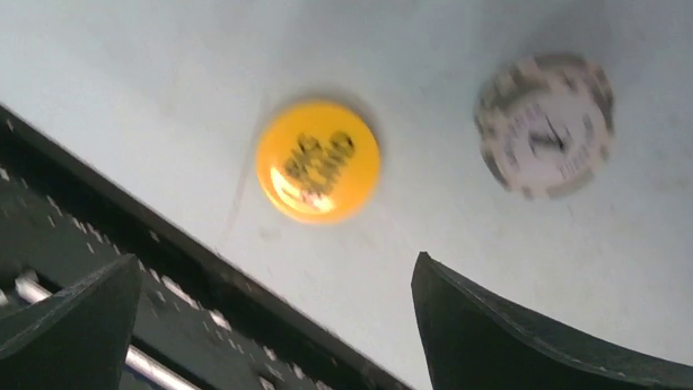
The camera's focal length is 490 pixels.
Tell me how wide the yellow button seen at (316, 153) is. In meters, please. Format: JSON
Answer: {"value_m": 0.050}
